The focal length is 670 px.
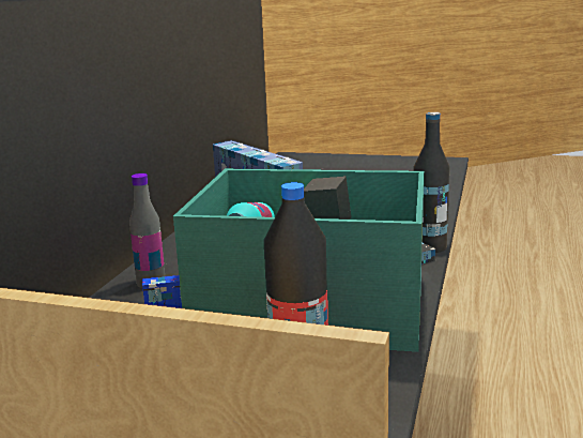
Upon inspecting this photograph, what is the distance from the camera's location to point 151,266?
1345 millimetres

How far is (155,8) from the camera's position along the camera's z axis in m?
1.593

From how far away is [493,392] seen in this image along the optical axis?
7.914ft

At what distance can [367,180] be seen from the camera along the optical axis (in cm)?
131.9

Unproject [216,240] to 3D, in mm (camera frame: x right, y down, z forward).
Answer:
(-123, 35, 1100)

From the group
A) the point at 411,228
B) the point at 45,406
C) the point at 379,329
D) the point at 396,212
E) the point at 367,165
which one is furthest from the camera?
the point at 367,165

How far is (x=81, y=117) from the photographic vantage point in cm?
133.4

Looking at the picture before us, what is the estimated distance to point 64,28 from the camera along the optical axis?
49.69 inches

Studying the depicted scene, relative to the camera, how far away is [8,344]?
2.264 feet

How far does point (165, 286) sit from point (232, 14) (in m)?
1.154

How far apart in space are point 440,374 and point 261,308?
1588 millimetres

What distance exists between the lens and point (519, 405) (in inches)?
91.99

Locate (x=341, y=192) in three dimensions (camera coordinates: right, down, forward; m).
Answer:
(0.090, -0.048, 1.214)

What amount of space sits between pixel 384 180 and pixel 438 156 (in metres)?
0.182

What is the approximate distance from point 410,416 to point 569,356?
1930mm

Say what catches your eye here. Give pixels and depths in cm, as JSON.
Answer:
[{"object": "bottle", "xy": [146, 233], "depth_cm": 132.2}, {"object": "box", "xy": [327, 198], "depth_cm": 118.7}]

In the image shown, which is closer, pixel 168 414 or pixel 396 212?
pixel 168 414

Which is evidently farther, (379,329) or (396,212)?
(396,212)
